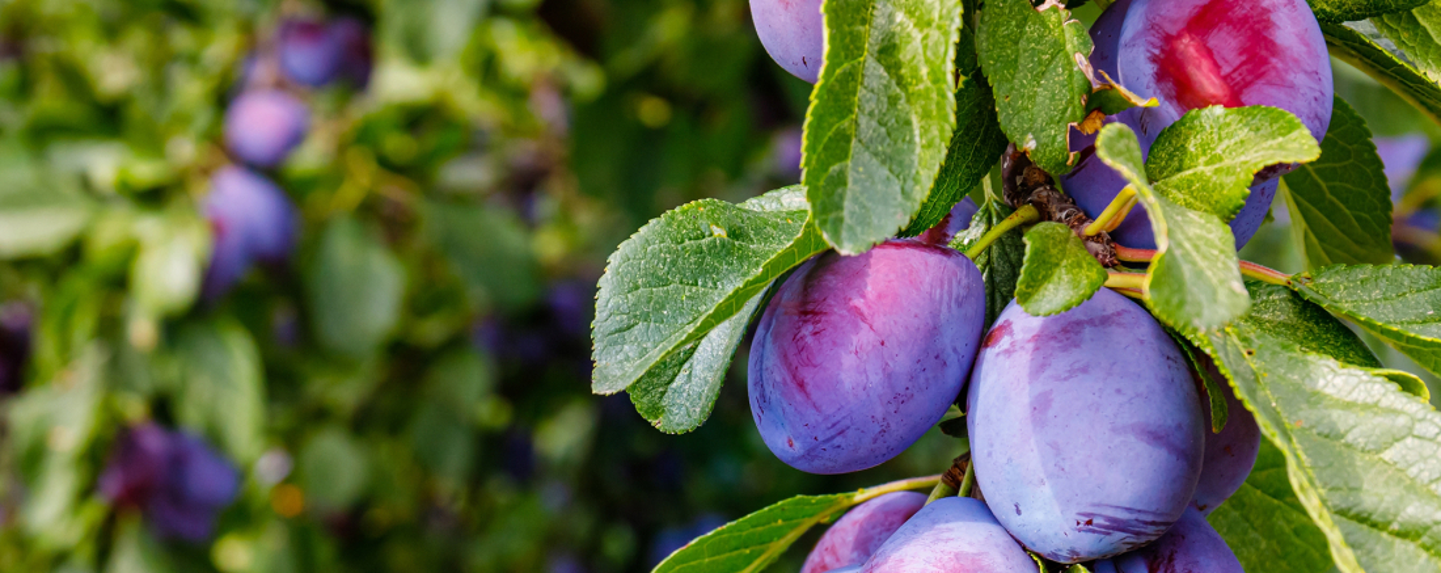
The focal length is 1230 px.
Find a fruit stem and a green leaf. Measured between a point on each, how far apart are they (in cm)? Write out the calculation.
Fruit stem: at (895, 487), depth: about 26.7 cm
Green leaf: at (692, 281), depth: about 22.3 cm
Offset across the image: about 6.2 cm
Depth offset = 26.7 - 22.3 = 4.4 cm
Distance = sqrt(offset across the image^2 + depth offset^2) = sqrt(6.2^2 + 4.4^2) = 7.6 cm
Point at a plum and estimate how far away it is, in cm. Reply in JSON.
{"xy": [1084, 428], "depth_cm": 20.7}
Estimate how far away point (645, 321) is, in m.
0.22
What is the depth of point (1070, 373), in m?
0.21
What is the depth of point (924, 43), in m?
0.21
